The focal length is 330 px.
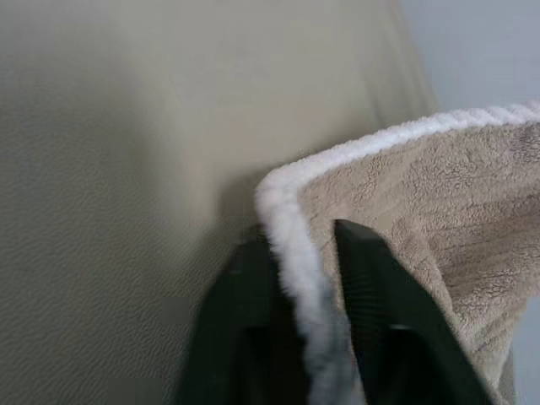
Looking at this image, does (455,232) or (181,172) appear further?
(455,232)

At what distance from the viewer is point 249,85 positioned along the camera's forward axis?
12.6 centimetres

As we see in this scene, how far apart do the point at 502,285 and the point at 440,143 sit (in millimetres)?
75

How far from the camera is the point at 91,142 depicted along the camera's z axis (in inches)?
3.14

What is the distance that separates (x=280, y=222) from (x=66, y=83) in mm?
63

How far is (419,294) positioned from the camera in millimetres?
68

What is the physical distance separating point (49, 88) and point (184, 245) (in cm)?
5.0

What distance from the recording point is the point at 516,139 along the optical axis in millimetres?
126

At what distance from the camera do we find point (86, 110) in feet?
0.265

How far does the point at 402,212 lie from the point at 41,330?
0.128 m

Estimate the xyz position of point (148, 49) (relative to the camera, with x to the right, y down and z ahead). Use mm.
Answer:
(-36, -46, 97)

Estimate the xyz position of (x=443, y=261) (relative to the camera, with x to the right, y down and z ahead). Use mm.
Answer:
(83, 28, 158)

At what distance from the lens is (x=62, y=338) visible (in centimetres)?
6.6

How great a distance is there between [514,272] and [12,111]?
0.189 m

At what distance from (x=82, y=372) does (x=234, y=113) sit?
0.086 metres

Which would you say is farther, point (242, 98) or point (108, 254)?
point (242, 98)

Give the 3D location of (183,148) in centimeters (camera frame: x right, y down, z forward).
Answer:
(-2.5, -1.7, 9.6)

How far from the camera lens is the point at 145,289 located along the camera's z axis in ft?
0.259

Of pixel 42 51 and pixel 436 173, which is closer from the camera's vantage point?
pixel 42 51

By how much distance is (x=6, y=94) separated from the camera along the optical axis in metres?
0.070

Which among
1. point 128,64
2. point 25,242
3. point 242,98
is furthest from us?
point 242,98

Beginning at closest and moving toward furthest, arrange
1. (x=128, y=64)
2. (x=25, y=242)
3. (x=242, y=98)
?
(x=25, y=242), (x=128, y=64), (x=242, y=98)

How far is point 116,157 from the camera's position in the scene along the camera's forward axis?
0.083 m
